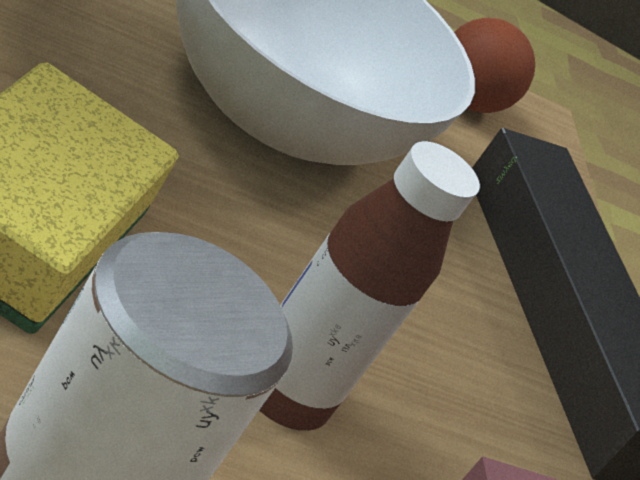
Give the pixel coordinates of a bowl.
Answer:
(337, 59)

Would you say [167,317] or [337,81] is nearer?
[167,317]

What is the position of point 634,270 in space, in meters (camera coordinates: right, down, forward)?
(0.539, 0.052, 2.570)

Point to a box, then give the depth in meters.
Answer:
[569, 293], 0.744 meters

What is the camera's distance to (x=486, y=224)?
82.0 cm

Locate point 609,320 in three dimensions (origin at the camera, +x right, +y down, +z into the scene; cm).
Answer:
(14.2, 3.9, 73.5)

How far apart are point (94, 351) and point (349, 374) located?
0.186 metres

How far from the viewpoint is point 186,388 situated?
0.430 m

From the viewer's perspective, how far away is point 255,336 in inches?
17.85

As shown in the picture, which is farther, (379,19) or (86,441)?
(379,19)

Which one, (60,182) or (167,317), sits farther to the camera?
(60,182)

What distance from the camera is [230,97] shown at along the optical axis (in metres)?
0.723

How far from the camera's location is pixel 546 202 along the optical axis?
79.1 cm

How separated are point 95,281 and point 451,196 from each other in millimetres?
164

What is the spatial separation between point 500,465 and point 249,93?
240 millimetres

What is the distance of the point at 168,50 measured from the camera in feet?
2.584

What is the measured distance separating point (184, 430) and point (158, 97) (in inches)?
13.27

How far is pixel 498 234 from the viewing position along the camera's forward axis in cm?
80.8

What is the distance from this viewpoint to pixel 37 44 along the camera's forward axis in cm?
73.2
